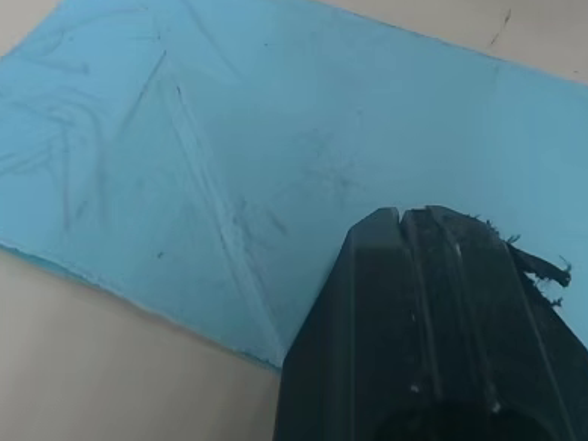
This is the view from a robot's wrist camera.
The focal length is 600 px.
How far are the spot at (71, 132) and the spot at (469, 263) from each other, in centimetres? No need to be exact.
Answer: Estimated: 8 cm.
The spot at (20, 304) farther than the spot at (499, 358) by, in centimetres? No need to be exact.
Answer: My estimate is 4 cm.
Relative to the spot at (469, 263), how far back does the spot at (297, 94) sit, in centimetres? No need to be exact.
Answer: That's about 4 cm.
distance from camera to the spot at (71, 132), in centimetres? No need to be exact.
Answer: Depth: 11 cm.
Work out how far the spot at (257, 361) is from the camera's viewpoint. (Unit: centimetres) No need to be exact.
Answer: It's roughly 9 cm from the lens.
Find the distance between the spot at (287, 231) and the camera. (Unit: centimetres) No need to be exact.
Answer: Roughly 10 cm.
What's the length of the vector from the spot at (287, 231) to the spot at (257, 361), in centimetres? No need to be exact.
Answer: 2 cm
